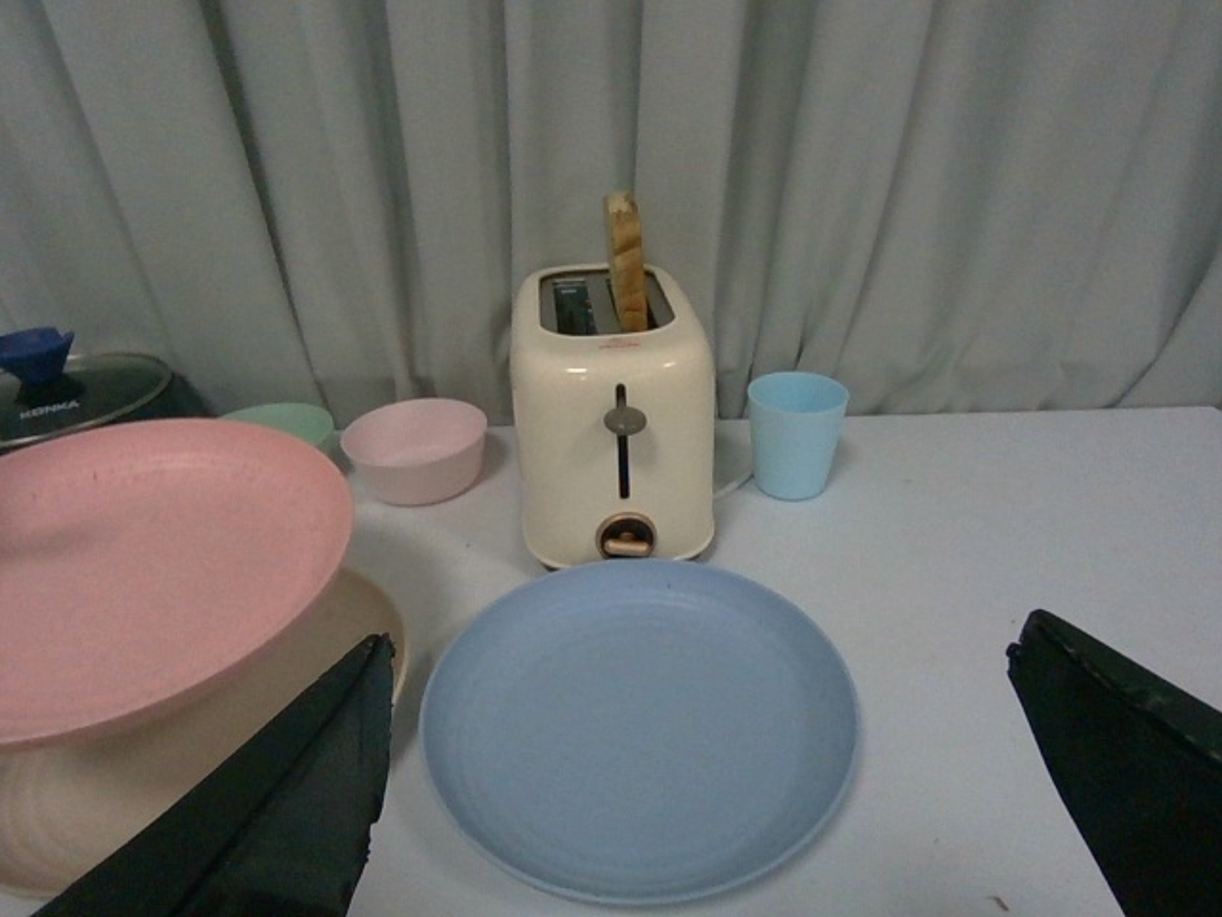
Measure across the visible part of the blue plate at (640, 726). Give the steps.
Real span ≈ 22.1 cm
Edges: (421, 732), (858, 732)
Span in the image = 858 - 421 = 437 px
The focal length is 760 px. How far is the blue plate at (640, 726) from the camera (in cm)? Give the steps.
Depth = focal length · real span / span in the image = 760 · 22.1 / 437 = 38.4 cm
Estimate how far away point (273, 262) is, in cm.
62.1
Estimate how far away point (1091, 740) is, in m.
0.084
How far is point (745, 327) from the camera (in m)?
0.667
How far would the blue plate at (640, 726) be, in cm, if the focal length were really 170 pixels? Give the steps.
Depth = focal length · real span / span in the image = 170 · 22.1 / 437 = 8.6 cm
